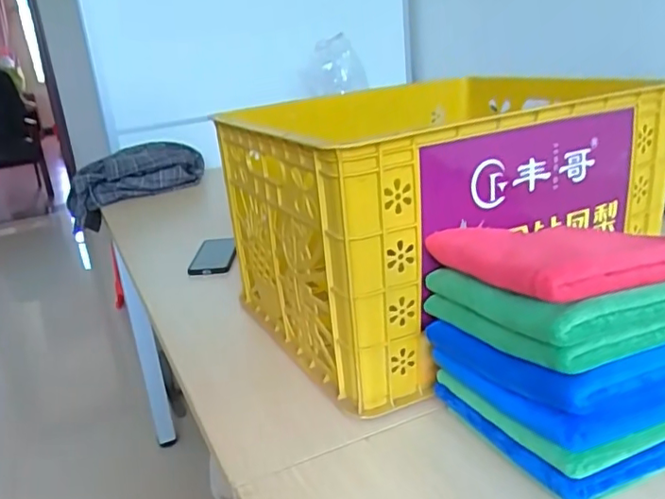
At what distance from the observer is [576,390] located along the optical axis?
428 millimetres

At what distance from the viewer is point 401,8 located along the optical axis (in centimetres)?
210.0

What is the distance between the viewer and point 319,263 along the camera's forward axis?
1.983ft

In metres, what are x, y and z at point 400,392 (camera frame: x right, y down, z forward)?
(0.073, 0.153, 0.622)

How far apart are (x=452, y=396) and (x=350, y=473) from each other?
4.85 inches

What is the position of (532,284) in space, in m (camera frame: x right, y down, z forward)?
(0.149, 0.027, 0.443)

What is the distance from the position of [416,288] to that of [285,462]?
0.212 m

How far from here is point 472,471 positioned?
1.700 ft

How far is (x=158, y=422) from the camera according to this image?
1925mm

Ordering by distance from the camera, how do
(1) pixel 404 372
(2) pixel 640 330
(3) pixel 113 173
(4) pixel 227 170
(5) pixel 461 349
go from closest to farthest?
(2) pixel 640 330 < (5) pixel 461 349 < (1) pixel 404 372 < (4) pixel 227 170 < (3) pixel 113 173

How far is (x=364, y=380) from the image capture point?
603 mm

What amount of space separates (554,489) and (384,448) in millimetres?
155

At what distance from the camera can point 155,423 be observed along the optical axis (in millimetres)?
1893

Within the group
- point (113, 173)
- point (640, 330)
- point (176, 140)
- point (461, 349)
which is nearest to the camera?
point (640, 330)

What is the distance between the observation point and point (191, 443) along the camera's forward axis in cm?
202.1

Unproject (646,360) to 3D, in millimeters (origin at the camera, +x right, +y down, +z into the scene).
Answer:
(242, 86, 461)

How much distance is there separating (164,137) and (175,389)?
37.33 inches

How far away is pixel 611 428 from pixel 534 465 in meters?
0.071

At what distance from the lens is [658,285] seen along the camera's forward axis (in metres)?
0.468

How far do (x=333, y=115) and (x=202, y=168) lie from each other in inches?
39.33

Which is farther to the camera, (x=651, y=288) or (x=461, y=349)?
(x=461, y=349)

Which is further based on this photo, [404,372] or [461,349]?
[404,372]

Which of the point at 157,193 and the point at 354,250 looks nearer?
the point at 354,250
